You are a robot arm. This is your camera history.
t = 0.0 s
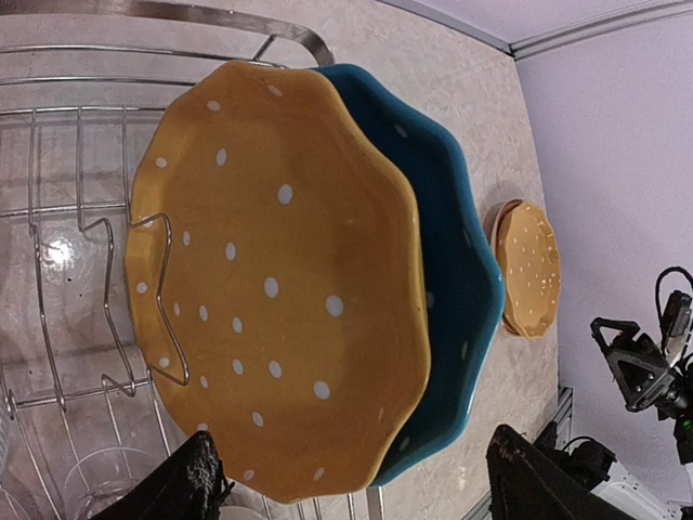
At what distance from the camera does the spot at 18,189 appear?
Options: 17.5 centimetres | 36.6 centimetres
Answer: 17.5 centimetres
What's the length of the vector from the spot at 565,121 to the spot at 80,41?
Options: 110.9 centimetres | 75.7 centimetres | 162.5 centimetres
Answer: 75.7 centimetres
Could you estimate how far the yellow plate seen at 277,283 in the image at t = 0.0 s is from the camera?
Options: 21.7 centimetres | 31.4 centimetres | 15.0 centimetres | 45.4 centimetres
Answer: 15.0 centimetres
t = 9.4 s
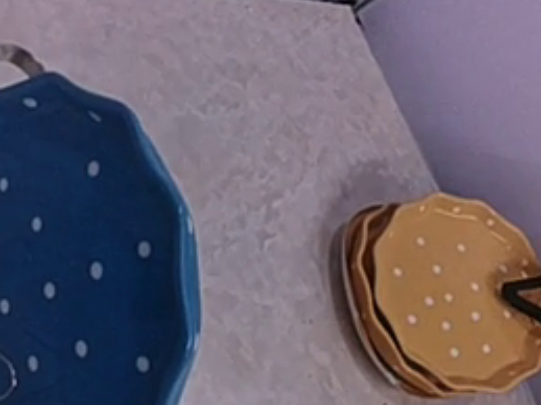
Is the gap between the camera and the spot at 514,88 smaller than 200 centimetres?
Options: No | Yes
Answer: Yes
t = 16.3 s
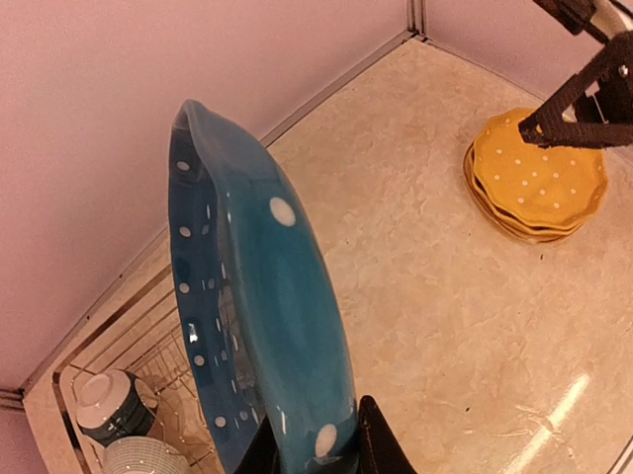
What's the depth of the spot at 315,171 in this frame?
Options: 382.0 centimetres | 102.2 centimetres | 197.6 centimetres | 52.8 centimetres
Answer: 52.8 centimetres
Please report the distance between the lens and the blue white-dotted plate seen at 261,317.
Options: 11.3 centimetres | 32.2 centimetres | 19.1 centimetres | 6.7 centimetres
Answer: 6.7 centimetres
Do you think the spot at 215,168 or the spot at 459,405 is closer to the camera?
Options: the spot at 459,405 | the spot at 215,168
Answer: the spot at 215,168
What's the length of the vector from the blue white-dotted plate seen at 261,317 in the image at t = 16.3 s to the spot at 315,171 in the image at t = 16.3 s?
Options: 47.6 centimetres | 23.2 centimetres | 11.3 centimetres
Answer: 47.6 centimetres
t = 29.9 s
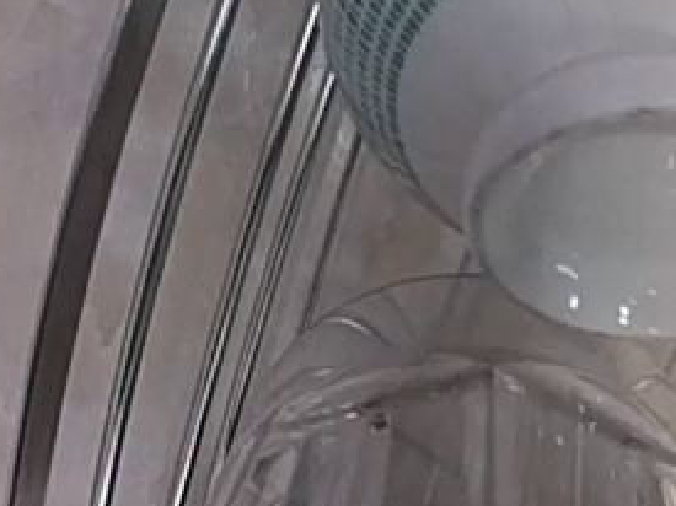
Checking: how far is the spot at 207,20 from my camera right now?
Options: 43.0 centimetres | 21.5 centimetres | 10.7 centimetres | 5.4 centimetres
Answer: 21.5 centimetres
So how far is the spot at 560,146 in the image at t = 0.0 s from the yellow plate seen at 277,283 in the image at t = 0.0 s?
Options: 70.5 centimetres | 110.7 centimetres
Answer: 70.5 centimetres
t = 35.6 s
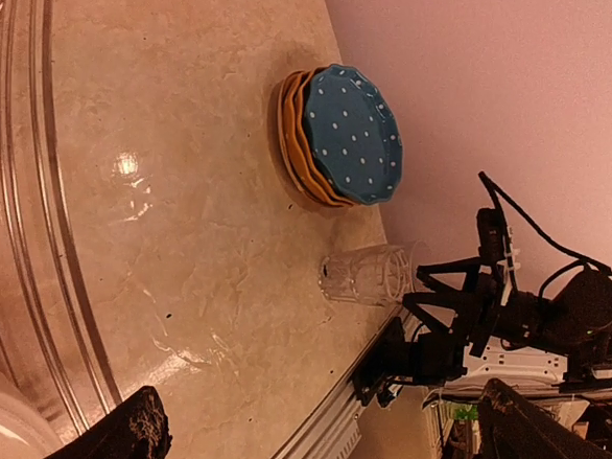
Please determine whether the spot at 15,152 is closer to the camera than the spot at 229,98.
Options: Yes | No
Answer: Yes
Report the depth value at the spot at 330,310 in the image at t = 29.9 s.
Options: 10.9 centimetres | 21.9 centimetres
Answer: 21.9 centimetres
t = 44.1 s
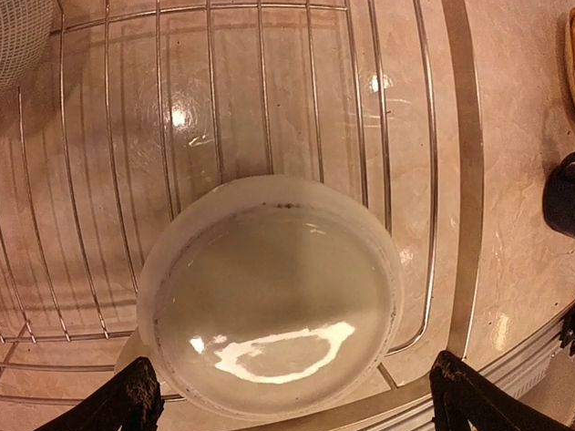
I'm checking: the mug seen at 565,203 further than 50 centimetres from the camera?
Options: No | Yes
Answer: No
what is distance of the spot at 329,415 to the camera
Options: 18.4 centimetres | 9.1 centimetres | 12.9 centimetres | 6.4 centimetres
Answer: 12.9 centimetres
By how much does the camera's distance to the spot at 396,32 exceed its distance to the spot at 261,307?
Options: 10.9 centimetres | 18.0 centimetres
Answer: 10.9 centimetres
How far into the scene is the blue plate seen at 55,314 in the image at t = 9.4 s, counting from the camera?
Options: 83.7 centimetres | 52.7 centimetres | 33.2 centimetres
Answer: 33.2 centimetres
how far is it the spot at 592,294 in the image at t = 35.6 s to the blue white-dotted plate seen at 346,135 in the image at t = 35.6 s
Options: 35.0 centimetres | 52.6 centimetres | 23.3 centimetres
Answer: 35.0 centimetres
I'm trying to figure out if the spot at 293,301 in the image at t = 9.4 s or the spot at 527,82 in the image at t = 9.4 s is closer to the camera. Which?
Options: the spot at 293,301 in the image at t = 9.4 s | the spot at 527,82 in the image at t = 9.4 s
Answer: the spot at 293,301 in the image at t = 9.4 s
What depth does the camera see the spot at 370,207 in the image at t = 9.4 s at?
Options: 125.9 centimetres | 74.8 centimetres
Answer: 74.8 centimetres
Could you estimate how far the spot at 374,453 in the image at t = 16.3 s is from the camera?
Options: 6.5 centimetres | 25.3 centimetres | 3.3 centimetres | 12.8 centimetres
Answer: 6.5 centimetres
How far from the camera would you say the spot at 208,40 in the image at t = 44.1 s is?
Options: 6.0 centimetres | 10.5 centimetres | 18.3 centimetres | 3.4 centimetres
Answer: 18.3 centimetres
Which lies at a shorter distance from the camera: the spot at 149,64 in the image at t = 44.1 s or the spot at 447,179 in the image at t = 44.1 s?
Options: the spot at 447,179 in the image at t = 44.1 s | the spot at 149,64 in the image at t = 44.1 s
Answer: the spot at 149,64 in the image at t = 44.1 s
